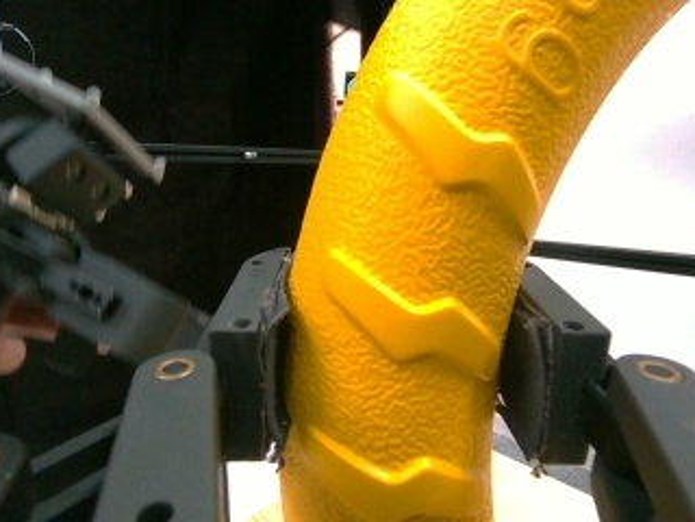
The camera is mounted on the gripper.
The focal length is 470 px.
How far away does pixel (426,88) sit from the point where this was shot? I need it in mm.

68 mm

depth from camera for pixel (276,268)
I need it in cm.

9.7 cm

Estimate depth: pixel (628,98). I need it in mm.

1390 mm

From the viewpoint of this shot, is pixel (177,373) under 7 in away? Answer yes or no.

yes

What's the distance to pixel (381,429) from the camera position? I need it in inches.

2.9 in

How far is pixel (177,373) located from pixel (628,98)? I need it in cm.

165.0 cm

